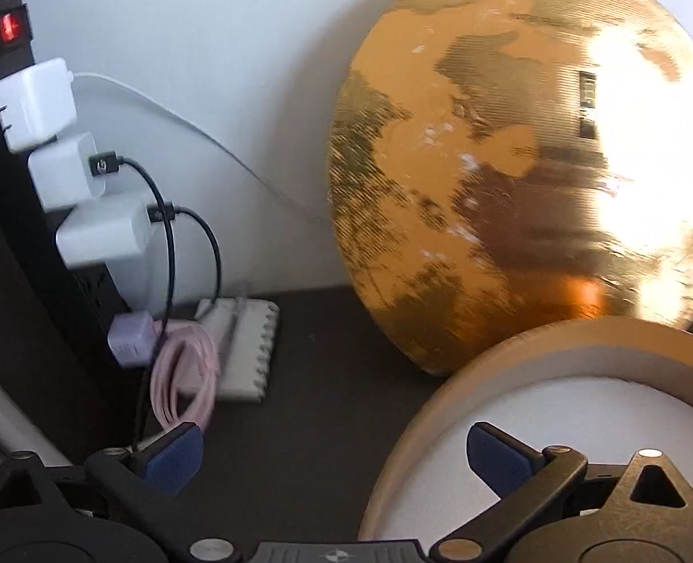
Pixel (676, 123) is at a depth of 24.3 cm.
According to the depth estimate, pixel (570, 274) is 29.5 cm from the camera.
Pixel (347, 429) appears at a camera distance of 31.1 cm.
